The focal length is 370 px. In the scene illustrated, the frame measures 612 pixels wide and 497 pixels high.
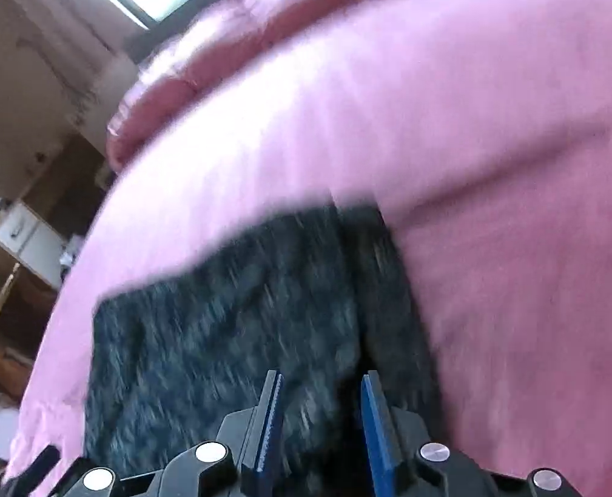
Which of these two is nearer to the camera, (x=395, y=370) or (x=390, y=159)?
(x=395, y=370)

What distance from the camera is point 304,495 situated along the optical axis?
0.134 meters

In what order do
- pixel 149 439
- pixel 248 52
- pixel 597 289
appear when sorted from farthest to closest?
1. pixel 248 52
2. pixel 149 439
3. pixel 597 289

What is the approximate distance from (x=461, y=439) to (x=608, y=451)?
0.067m

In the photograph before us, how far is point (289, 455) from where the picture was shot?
5.56 inches

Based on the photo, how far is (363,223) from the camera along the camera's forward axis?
8.96 inches

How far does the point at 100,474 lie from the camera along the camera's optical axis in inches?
2.41

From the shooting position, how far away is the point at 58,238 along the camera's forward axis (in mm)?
1582

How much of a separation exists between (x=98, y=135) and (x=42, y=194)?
464 mm

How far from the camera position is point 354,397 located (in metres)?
0.156

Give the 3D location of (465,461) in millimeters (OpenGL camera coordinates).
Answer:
(34, -45, -66)

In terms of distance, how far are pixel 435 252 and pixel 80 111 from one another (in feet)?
7.229

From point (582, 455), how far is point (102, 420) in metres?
0.325

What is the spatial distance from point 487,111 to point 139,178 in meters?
0.749

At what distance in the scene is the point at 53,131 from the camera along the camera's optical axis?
6.033ft

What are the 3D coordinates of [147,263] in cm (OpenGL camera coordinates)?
(-19.5, -1.5, -43.3)

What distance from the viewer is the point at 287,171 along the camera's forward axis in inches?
14.74

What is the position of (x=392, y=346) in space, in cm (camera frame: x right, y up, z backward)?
(4.1, -4.6, -17.0)

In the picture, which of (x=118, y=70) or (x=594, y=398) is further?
(x=118, y=70)

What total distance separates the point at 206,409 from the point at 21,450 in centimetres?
48.6

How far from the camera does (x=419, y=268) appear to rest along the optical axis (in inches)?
8.29

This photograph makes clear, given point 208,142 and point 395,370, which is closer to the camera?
point 395,370

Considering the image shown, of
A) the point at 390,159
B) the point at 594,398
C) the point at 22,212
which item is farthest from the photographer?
the point at 22,212
